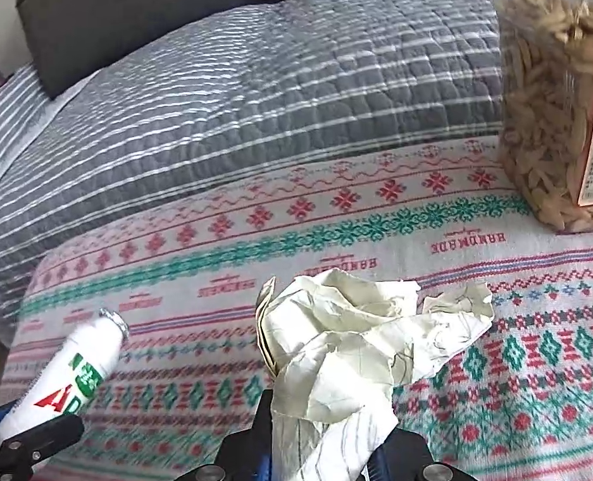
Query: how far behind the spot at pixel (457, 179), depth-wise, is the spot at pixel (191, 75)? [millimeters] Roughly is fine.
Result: It's 181 millimetres farther away.
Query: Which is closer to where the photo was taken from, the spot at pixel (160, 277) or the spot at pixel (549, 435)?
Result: Closer: the spot at pixel (549, 435)
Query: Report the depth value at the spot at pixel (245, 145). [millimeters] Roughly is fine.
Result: 298 millimetres from the camera.
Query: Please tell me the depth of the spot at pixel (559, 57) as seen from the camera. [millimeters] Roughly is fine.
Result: About 124 millimetres.
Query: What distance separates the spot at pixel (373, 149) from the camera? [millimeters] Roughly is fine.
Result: That's 273 millimetres.
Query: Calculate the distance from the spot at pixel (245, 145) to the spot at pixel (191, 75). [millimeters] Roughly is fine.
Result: It's about 175 millimetres.
